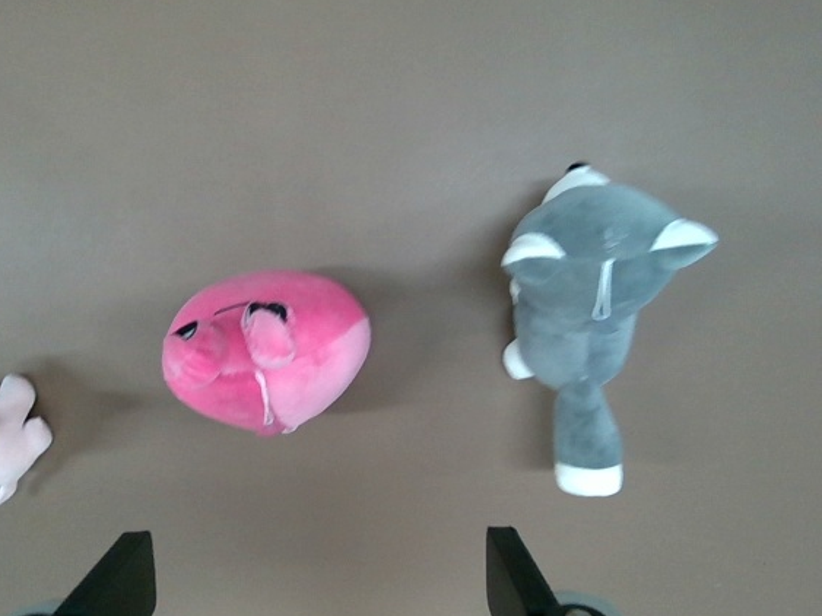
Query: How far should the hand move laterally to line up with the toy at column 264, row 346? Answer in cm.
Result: 5.4 left
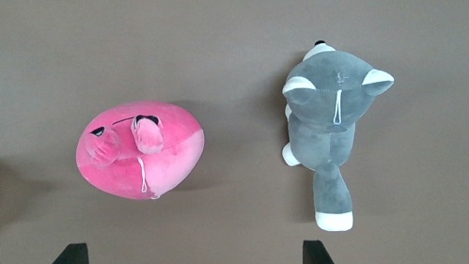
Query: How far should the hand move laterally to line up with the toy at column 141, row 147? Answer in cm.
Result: 8.4 left
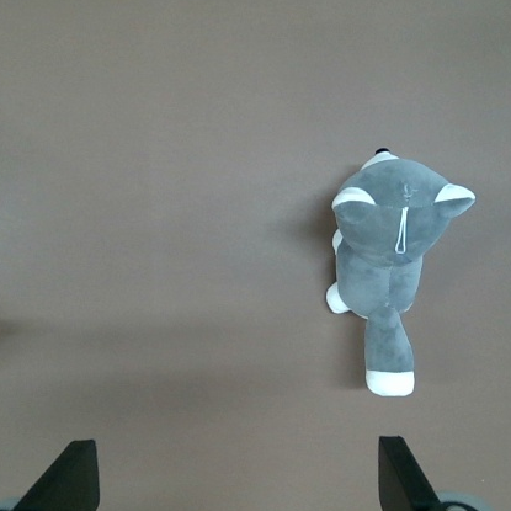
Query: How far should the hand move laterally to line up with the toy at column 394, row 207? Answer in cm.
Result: 13.5 right
